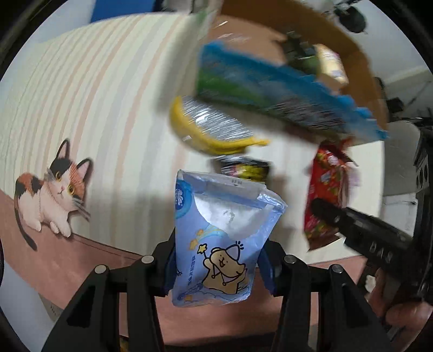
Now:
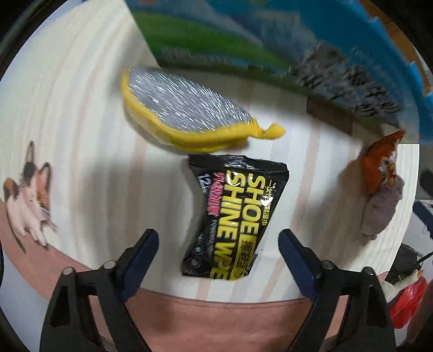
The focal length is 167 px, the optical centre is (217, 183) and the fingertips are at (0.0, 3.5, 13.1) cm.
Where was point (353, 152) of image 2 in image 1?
[315, 152]
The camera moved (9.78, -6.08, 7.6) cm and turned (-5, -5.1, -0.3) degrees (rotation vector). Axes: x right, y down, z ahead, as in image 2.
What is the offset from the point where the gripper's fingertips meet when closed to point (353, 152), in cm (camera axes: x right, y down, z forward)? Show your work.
Match in image 1: (315, 152)
Lens distortion: too large to triangulate
Depth by eye ≈ 14.6 cm
Right of the camera ≈ 16.1 cm
Down from the camera ≈ -3.6 cm
From the fingertips = (right, down, depth) − fingertips = (16.1, -3.6, 14.6) − (0.0, 3.5, 13.1) = (16.1, -7.1, 1.5) cm
Between the fingers? no
